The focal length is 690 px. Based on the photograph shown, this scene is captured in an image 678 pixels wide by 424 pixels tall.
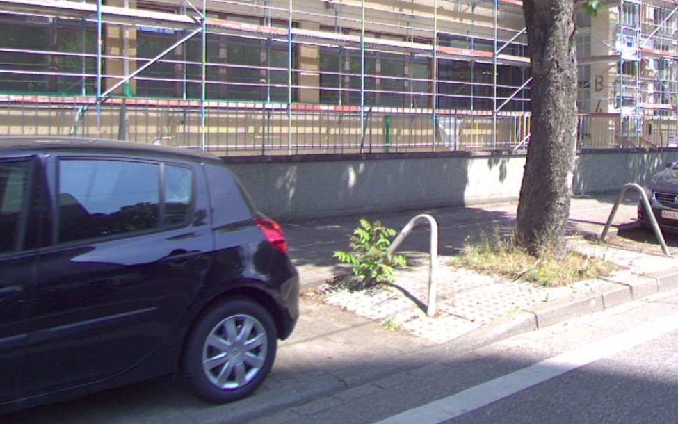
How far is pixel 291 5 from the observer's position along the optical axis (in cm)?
1839

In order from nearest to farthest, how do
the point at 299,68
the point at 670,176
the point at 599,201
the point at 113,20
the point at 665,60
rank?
1. the point at 670,176
2. the point at 599,201
3. the point at 113,20
4. the point at 299,68
5. the point at 665,60

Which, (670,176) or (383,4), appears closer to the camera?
(670,176)

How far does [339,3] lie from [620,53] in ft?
33.3

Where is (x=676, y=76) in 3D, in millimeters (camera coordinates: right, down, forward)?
(14582, -5580, 28758)

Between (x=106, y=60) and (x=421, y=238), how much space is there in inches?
452

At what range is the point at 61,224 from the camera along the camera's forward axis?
358cm

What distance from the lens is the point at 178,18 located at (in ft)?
54.5

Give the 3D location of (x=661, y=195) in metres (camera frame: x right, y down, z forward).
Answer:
(4.55, -0.22, 9.57)

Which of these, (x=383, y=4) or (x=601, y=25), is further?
(x=601, y=25)

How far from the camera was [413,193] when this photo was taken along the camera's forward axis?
11.5 metres

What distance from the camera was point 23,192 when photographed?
3509 mm

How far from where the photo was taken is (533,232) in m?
7.31

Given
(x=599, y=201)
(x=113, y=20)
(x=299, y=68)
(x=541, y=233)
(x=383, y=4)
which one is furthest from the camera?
(x=383, y=4)

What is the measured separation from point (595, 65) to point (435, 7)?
271 inches

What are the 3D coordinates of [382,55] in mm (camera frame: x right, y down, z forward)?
(1486, -5053, 22835)

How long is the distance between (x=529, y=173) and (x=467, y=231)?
239cm

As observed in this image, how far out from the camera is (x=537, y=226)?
7.27 meters

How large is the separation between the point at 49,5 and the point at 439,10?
1378 cm

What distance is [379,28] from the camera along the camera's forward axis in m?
22.5

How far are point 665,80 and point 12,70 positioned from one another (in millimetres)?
22963

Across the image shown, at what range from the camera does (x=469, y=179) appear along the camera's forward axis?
1235cm

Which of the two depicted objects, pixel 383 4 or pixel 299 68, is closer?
pixel 299 68
